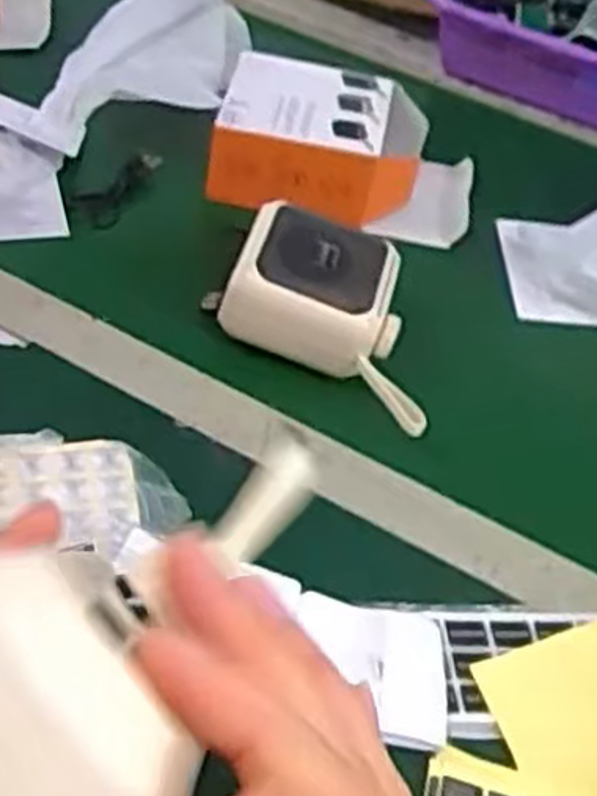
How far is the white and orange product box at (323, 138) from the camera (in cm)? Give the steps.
Edge pixels: (213, 121), (473, 176)
True size ~ 18.6 cm
Apparent size = sqrt((473 - 213)**2 + (176 - 121)**2) = 266 px
Focal length ~ 1050 px
Depth = focal length * true size / apparent size = 1050 * 18.6 / 266 = 73.4 cm
